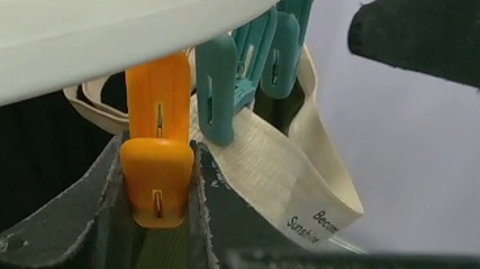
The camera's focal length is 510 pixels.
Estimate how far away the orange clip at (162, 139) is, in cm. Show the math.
Actual size ≈ 1.5 cm
Edges: (125, 141), (188, 139)
Size in pixels = √((188 - 125)² + (141 - 139)²) = 63 px
Depth = focal length · actual size / size in pixels = 510 · 1.5 / 63 = 12.1 cm
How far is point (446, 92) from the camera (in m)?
0.718
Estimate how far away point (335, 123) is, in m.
0.824
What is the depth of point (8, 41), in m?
0.077
